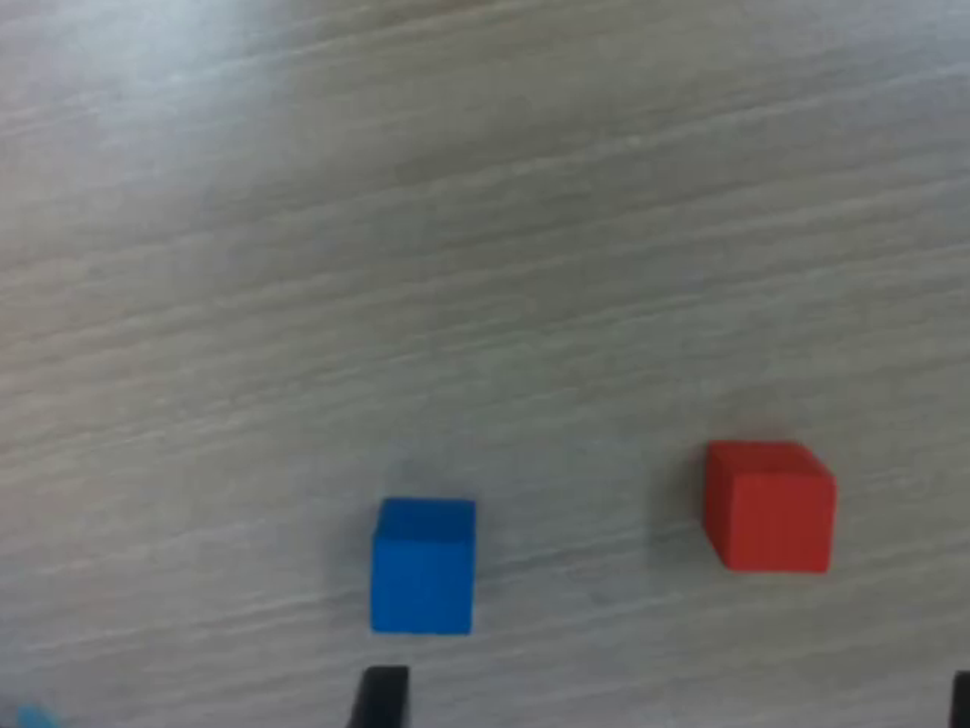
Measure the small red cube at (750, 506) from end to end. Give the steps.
Physical size: about 3.3 cm
Edges: (705, 506), (835, 506)
Size in the image = 835 - 705 = 130 px
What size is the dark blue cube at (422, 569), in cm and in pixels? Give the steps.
Physical size: about 3.5 cm
Edges: (421, 633), (425, 500)
Size in the image = sqrt((425 - 421)^2 + (633 - 500)^2) = 133 px
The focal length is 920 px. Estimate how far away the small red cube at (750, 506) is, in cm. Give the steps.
Distance from the camera = focal length * physical size / size in the image = 920 * 3.3 / 130 = 23.4 cm
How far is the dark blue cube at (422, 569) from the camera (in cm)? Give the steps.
Distance from the camera = focal length * physical size / size in the image = 920 * 3.5 / 133 = 24.2 cm
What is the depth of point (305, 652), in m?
0.261
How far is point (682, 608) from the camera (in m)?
0.260
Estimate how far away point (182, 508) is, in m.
0.251
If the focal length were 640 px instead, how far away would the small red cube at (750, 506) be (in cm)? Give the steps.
Distance from the camera = focal length * physical size / size in the image = 640 * 3.3 / 130 = 16.2 cm
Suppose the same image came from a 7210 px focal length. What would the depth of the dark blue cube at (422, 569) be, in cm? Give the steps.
Distance from the camera = focal length * physical size / size in the image = 7210 * 3.5 / 133 = 189.7 cm
